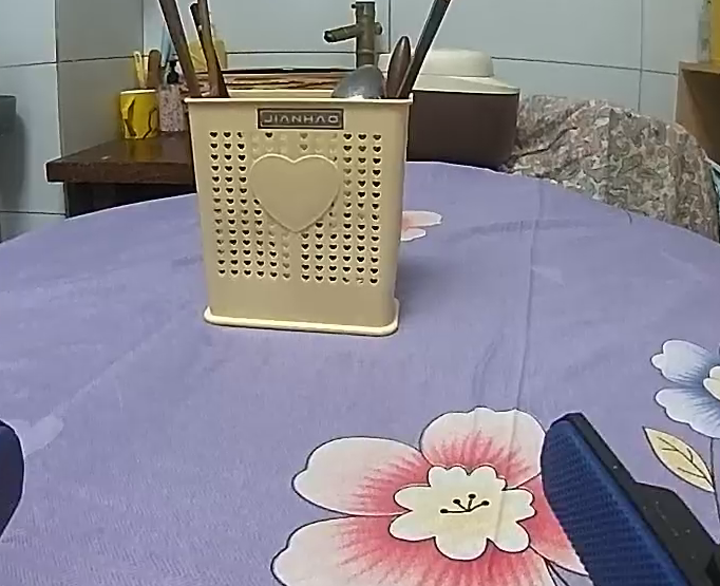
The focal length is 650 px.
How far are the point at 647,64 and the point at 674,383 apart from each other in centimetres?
122.3

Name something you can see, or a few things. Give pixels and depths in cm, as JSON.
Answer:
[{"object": "purple cloth", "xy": [122, 359], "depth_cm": 38.3}, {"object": "big pink flower", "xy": [449, 514], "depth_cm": 26.7}]

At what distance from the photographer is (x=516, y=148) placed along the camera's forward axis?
3.576ft

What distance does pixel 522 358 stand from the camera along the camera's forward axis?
40.3cm

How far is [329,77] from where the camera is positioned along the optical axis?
3.424 ft

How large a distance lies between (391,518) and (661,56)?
1417 millimetres

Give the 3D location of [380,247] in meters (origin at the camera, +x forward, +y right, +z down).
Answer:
(0.410, 0.013, -0.029)

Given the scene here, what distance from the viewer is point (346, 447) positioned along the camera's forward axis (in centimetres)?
31.2

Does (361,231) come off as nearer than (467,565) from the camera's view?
No

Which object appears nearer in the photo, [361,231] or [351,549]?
[351,549]

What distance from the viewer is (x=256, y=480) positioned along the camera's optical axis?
28.5 centimetres

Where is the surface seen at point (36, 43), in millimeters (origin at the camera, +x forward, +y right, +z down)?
(1040, -599, -463)

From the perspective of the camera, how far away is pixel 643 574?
0.08 m

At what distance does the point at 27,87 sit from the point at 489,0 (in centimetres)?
99.4

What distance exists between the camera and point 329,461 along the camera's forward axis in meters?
0.30

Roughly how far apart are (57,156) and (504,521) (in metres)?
1.12

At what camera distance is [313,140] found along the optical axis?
384 millimetres

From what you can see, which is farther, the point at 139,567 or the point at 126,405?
the point at 126,405
